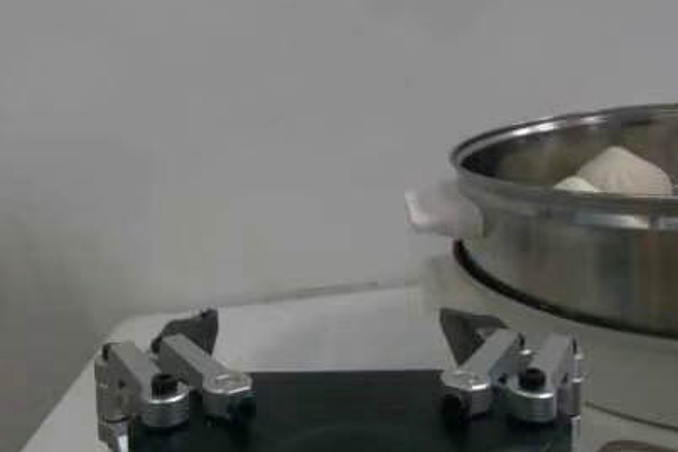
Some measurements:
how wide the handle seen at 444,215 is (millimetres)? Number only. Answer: 49
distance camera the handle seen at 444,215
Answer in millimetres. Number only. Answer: 363
